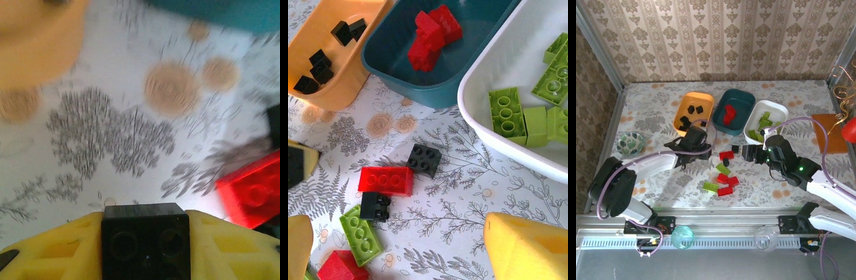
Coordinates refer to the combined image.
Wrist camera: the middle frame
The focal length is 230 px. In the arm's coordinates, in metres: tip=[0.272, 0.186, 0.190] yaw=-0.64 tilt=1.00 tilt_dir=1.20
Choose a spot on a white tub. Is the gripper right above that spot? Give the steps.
White tub: at (535, 159)
Where the gripper would land: (464, 248)
Offset right in the picture ≈ 0.076 m
Offset up in the picture ≈ 0.058 m
Picture right, in the arm's axes = (cos(yaw), sin(yaw)) = (cos(-0.64), sin(-0.64)) = (0.802, -0.597)
Picture up, in the arm's axes = (-sin(yaw), cos(yaw)) = (0.597, 0.802)
Move = offset right × picture right + offset up × picture up = 0.076 × (0.802, -0.597) + 0.058 × (0.597, 0.802) = (0.096, 0.001) m
New position = tip + move = (0.272, 0.186) + (0.096, 0.001) = (0.368, 0.187) m
Length of the move = √(0.096² + 0.001²) = 0.096 m
Lined up (within 0.02 m)? 0.096 ≥ 0.02, so no
